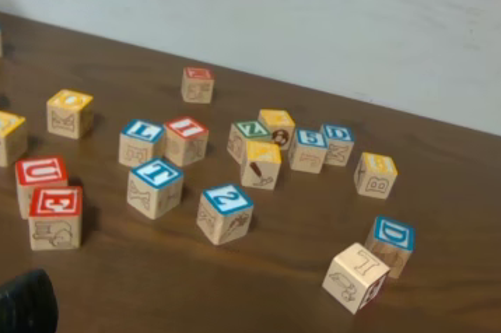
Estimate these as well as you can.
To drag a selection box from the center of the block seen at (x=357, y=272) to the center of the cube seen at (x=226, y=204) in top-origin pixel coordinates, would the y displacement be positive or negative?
Negative.
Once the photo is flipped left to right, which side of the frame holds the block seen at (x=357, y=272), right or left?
Left.
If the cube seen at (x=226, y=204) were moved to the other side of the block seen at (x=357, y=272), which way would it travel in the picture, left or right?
Right.
